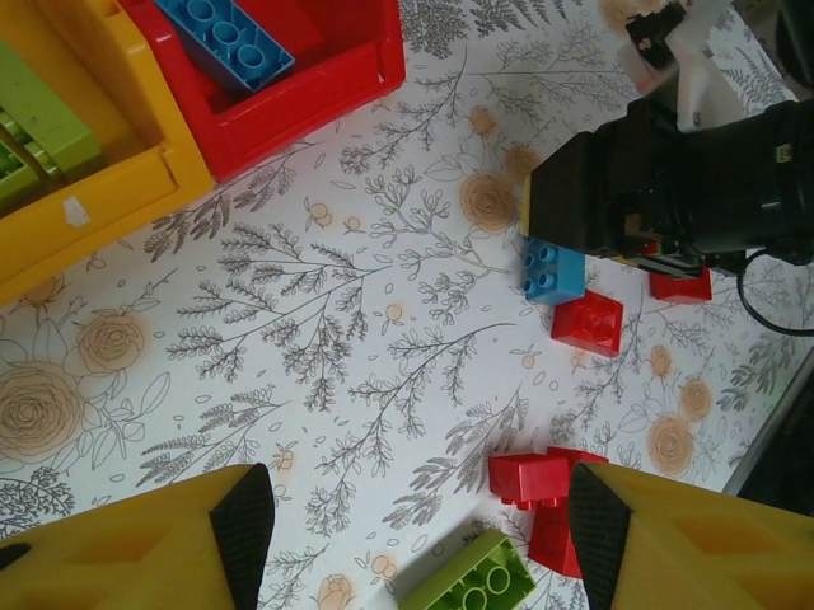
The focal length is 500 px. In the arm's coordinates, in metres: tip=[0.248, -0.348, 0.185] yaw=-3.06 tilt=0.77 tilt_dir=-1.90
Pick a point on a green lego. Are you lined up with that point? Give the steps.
Green lego: at (471, 578)
Where the gripper would land if lowered straight down: (298, 451)
Gap right in the picture: about 0.087 m
Gap up in the picture: about -0.064 m
Picture right, in the arm's axes = (cos(yaw), sin(yaw)) = (cos(-3.06), sin(-3.06)) = (-0.997, -0.082)
Picture up, in the arm's axes = (-sin(yaw), cos(yaw)) = (0.082, -0.997)
Move = gap right * picture right + gap up * picture up = 0.087 * (-0.997, -0.082) + (-0.064) * (0.082, -0.997) = (-0.092, 0.057) m
Target = tip + move = (0.248, -0.348) + (-0.092, 0.057) = (0.156, -0.291) m
Length of the move = sqrt((-0.092)^2 + 0.057^2) = 0.108 m
Lined up (within 0.02 m)? 0.108 >= 0.02, so no
